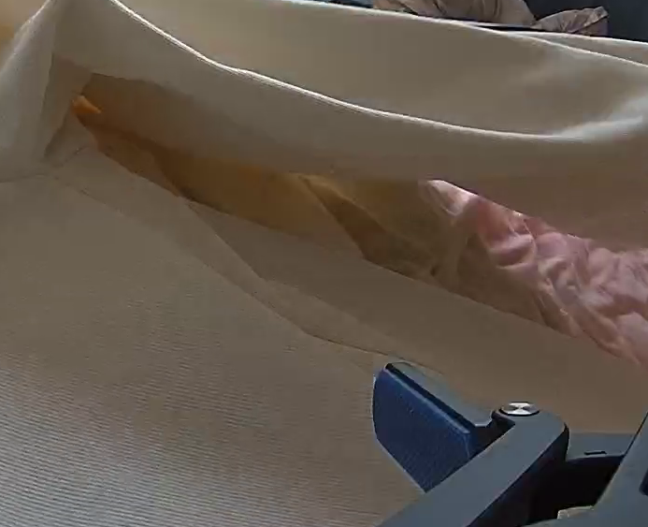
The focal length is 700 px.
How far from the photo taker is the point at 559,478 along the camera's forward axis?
97 mm

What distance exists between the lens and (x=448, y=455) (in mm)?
118

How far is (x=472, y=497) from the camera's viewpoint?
83 millimetres

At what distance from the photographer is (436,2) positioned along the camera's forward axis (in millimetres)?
1303

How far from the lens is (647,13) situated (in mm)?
1613

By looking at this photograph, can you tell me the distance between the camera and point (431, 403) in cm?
12.5

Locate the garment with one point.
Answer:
(69, 285)
